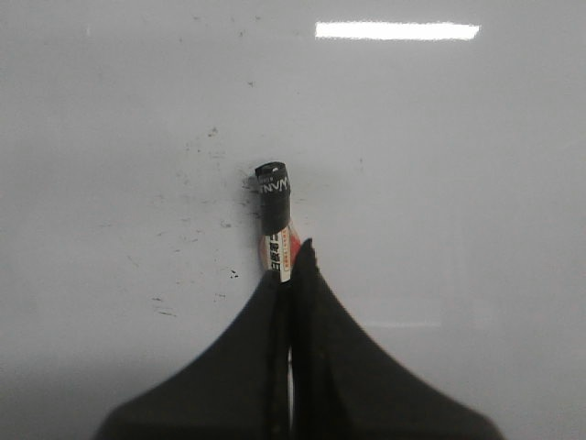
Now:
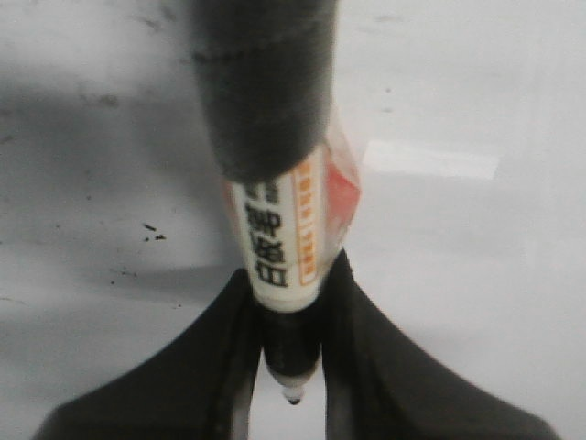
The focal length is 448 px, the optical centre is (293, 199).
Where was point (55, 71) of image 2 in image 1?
[215, 217]
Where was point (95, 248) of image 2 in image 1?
[212, 283]
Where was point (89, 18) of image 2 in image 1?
[227, 202]
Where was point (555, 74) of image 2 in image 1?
[351, 208]
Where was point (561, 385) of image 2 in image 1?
[421, 357]
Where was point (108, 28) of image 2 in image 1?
[231, 204]
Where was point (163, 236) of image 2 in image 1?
[237, 276]
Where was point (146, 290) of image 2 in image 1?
[228, 304]
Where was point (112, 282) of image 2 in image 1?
[215, 301]
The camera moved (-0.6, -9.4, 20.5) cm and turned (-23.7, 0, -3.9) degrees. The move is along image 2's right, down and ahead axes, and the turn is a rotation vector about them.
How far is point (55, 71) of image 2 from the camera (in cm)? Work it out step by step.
Match in image 1: (215, 217)
Lens distortion: small
Corrected for the turn = (215, 217) rotated by (23.7, 0, 3.9) degrees = (215, 18)
Disparity in x = 215 - 55 = 160 px
Pixels from centre = 215 - 293 = -78 px
Depth = (focal length · move right - pixels from centre · move ahead) / disparity = (448 · (-0.6) - (-78) · 20.5) / 160 = (-268.8 - (-1599)) / 160 = 1330.2 / 160 = 8.3 cm
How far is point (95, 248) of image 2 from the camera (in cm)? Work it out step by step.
Match in image 1: (212, 283)
Lens distortion: small
Corrected for the turn = (212, 283) rotated by (23.7, 0, 3.9) degrees = (212, 89)
Disparity in y = 89 - 248 = -159 px
Pixels from centre = 89 - 199 = -110 px
Depth = (focal length · move down - pixels from centre · move ahead) / disparity = (448 · (-9.4) - (-110) · 20.5) / (-159) = (-4211.2 - (-2255)) / (-159) = -1956.2 / (-159) = 12.3 cm
